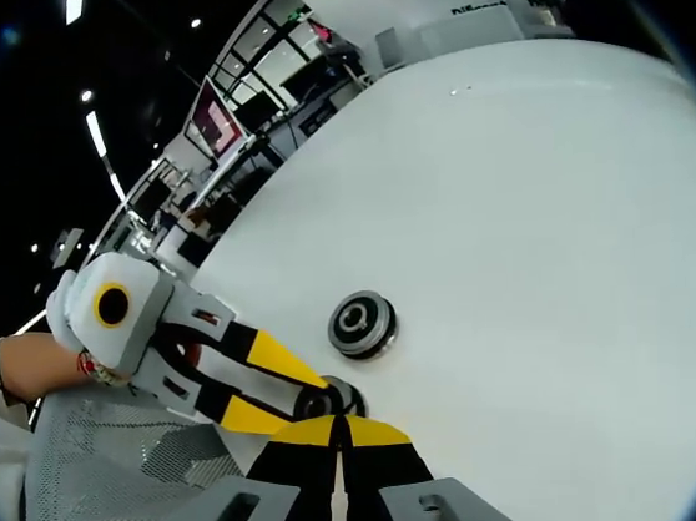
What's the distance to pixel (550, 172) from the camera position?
~15.7 cm

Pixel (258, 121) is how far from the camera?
~238.5 cm

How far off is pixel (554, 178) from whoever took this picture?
~15.2 cm

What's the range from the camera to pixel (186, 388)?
~12.2 cm

